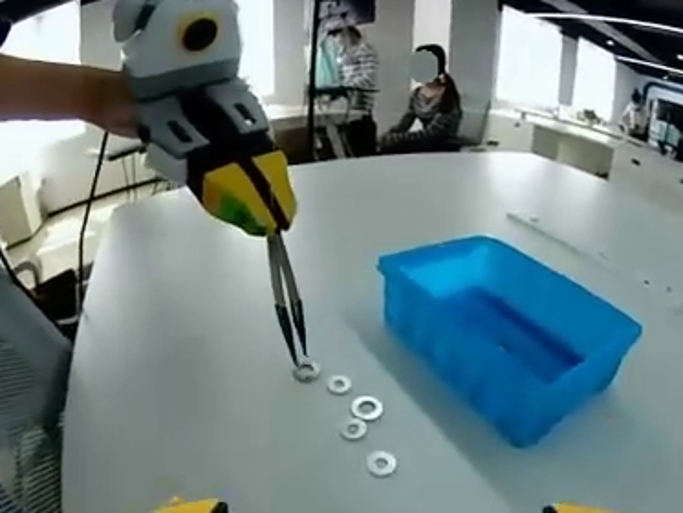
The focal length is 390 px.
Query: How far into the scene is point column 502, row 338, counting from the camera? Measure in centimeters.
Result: Approximately 27.6 cm.
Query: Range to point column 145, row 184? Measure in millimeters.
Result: 3689 mm, roughly.
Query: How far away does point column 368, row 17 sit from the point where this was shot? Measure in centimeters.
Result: Its depth is about 164.4 cm.
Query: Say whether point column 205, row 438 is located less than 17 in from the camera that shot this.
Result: Yes.
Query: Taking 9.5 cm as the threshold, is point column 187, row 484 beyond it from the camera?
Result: Yes.
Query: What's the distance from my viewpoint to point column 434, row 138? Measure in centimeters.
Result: 224.5 cm, roughly.
